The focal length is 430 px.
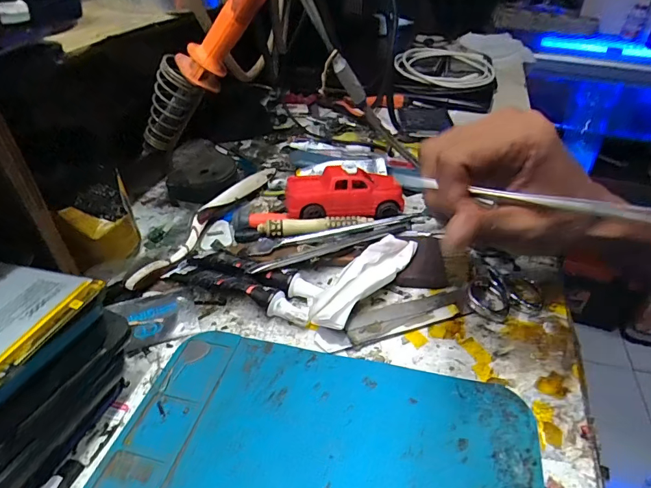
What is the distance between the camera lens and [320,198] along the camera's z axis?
1.096 feet

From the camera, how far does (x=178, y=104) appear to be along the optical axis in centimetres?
31.5

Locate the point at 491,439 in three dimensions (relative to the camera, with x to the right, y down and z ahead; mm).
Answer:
(80, 94, 205)

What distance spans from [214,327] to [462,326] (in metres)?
0.155

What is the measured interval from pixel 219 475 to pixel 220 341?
0.079m

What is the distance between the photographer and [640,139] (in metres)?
1.079

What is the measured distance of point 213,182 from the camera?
375 mm

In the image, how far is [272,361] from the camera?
9.67 inches

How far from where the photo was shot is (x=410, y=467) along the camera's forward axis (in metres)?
0.198

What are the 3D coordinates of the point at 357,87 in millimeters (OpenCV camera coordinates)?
(21, -99, 270)

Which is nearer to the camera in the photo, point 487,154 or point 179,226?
point 487,154

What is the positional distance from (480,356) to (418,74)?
0.475 metres

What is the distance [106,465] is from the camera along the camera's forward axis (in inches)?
7.95

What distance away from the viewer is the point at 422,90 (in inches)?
22.87

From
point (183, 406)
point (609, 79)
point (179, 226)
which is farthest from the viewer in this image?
point (609, 79)

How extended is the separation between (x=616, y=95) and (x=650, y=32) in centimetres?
13.0

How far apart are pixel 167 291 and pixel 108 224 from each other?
0.198ft

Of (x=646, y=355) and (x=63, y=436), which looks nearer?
(x=63, y=436)

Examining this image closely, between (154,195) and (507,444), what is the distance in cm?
34.2

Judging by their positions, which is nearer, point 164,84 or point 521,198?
point 521,198

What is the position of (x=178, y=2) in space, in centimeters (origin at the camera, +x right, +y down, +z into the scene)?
(-11.6, -19.0, 33.9)

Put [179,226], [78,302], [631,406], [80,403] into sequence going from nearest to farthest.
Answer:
[78,302]
[80,403]
[179,226]
[631,406]

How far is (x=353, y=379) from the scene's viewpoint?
0.772 ft
